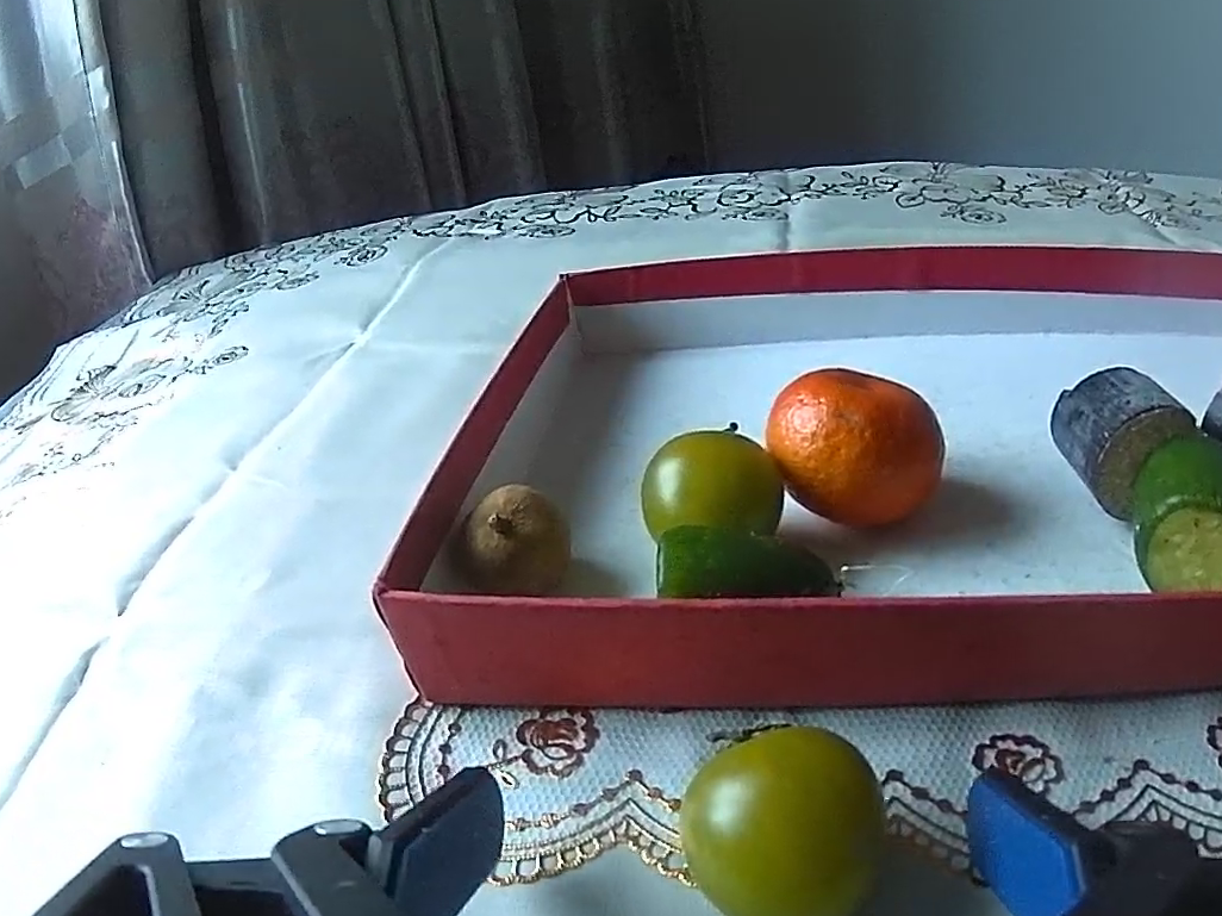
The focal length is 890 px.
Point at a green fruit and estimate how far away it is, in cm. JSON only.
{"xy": [698, 560], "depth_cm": 18.1}
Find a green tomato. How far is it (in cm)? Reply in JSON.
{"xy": [784, 818], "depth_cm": 13.4}
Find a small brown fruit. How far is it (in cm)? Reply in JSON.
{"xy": [512, 544], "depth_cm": 20.5}
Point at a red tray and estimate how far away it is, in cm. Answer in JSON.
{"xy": [1029, 566], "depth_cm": 21.5}
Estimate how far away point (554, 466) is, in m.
0.270
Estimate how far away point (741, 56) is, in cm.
112.0
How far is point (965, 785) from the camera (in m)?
0.169
